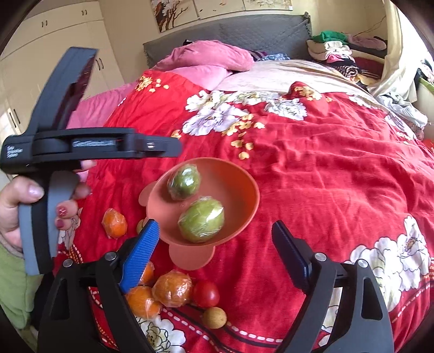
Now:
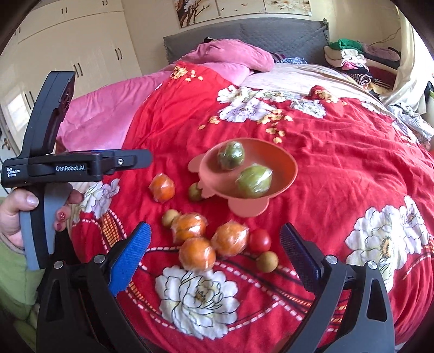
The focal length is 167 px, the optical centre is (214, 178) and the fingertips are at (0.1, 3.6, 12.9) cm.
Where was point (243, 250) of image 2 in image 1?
[186, 303]
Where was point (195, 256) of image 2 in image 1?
[134, 308]
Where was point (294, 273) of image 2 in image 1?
[245, 332]
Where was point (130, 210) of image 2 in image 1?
[89, 245]
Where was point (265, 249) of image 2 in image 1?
[211, 304]
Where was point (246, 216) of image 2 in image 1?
[186, 269]
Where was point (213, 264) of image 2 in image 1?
[159, 312]
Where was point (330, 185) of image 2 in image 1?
[304, 217]
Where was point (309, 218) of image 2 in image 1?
[271, 268]
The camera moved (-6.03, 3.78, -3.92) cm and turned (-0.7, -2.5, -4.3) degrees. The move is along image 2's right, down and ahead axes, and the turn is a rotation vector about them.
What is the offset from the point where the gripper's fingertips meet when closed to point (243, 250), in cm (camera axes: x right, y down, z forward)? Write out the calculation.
In image 1: (186, 303)
Lens distortion: too large to triangulate
Depth ≈ 16.5 cm
Right of the camera ≈ 3.0 cm
Down from the camera ≈ 7.6 cm
Offset = (right, down, depth) - fingertips = (3.0, 7.6, 16.5) - (0.1, 3.6, 12.9) = (2.9, 4.0, 3.6) cm
Between the fingers? no
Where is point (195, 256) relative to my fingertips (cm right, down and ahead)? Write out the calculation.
In image 1: (134, 308)
Lens distortion: too large to triangulate
Depth ≈ 15.6 cm
Right of the camera ≈ -2.0 cm
Down from the camera ≈ 7.9 cm
Offset = (right, down, depth) - fingertips = (-2.0, 7.9, 15.6) - (0.1, 3.6, 12.9) = (-2.1, 4.3, 2.7) cm
Between the fingers? no
